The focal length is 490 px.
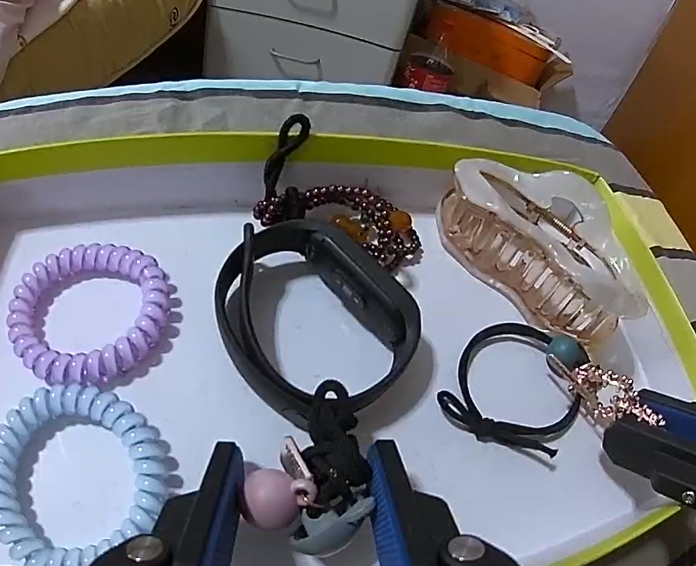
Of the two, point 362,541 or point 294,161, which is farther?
point 294,161

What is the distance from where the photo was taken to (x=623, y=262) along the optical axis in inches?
6.74

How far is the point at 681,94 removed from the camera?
84.9 cm

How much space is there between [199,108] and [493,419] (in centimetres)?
18.8

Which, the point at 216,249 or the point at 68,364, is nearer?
the point at 68,364

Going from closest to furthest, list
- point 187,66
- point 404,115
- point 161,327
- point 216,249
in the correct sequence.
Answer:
1. point 161,327
2. point 216,249
3. point 404,115
4. point 187,66

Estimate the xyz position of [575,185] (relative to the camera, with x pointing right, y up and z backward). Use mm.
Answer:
(92, 41, -180)

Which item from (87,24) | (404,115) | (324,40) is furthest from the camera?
(324,40)

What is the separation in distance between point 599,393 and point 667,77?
3.815 ft

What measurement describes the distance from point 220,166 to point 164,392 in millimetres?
82

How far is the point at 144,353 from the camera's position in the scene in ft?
0.434

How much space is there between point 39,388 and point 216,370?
54mm

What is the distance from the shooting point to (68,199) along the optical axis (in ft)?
0.509

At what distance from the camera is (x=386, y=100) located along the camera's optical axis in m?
0.262

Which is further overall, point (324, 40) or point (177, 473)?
point (324, 40)

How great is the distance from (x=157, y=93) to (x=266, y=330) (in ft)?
0.486

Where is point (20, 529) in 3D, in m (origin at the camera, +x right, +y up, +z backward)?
(-0.084, -0.062, -0.092)

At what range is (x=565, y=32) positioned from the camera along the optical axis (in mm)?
1114

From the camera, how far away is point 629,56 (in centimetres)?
109.9

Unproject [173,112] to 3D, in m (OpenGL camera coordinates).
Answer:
(-0.081, 0.084, -0.213)

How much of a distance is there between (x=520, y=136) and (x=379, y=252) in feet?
0.534

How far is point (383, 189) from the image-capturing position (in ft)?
0.637

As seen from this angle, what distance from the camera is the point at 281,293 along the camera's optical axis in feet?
0.535
